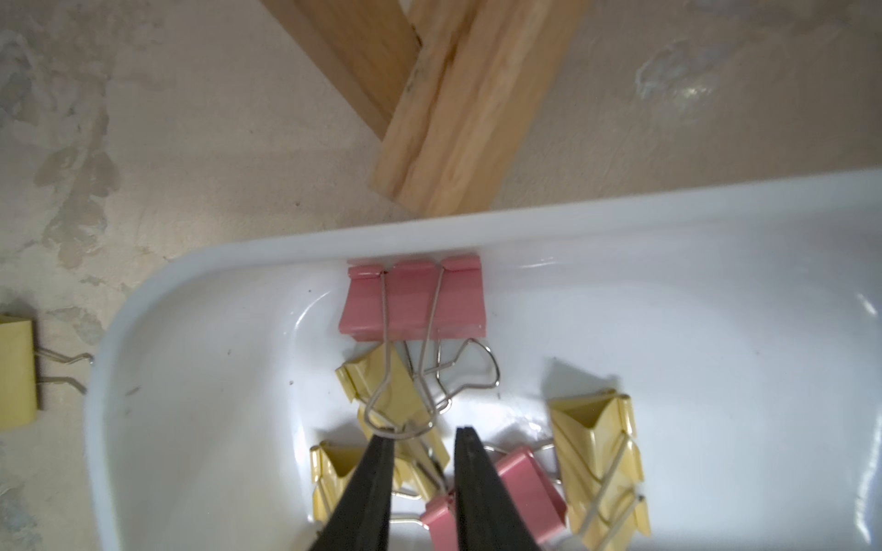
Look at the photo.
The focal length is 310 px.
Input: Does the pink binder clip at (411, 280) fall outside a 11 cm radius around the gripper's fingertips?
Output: no
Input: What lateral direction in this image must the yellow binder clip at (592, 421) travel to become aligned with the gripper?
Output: left
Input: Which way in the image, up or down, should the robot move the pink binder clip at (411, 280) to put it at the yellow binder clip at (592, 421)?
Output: down
